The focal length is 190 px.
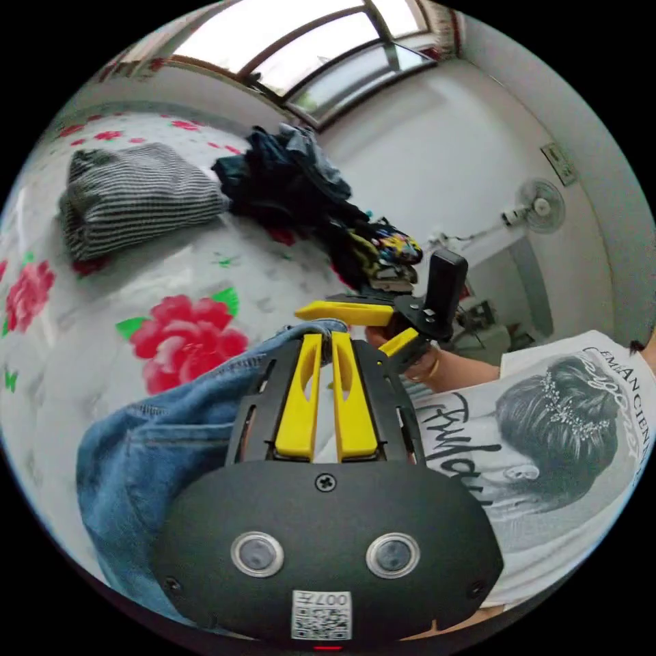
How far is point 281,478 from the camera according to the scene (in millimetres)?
46

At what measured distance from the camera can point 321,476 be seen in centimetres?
4.8

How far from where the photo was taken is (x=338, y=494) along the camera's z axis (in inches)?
1.69

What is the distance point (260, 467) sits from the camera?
49 millimetres

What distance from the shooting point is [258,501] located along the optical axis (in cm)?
4.0

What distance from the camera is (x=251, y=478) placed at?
45 millimetres

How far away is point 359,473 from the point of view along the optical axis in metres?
0.048

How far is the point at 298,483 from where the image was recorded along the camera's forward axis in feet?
0.149
